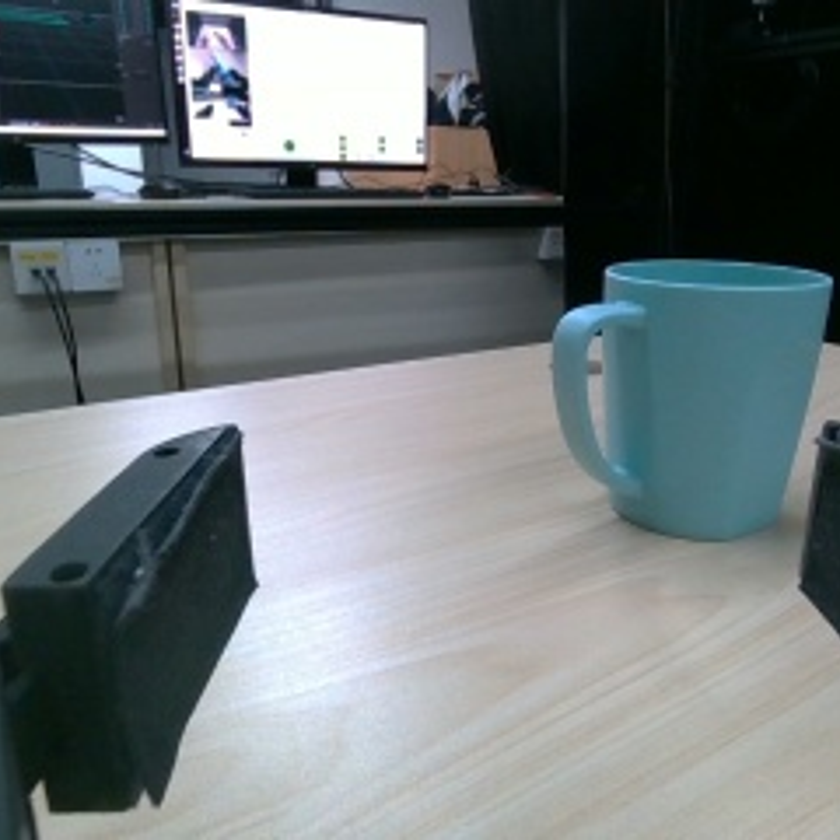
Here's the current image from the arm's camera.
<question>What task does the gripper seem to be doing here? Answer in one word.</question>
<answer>Grasping</answer>
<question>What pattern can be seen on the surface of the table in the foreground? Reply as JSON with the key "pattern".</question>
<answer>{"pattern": "wood grain"}</answer>
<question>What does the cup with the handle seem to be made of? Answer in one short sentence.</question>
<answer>It seems to be made of plastic.</answer>
<question>is the teal mug near (708, 393) over 20 cm wide
(yes/no)</question>
<answer>no</answer>
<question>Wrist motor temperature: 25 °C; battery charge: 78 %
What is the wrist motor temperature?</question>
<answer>25 °C</answer>
